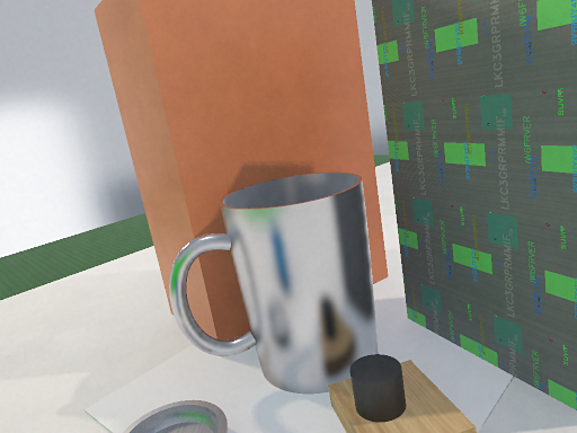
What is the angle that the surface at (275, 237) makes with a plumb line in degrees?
1°
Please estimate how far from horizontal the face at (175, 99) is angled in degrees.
90°
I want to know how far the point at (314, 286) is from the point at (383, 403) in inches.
2.7 in
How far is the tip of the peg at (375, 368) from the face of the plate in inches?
0.8 in
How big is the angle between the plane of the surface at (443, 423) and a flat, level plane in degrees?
0°
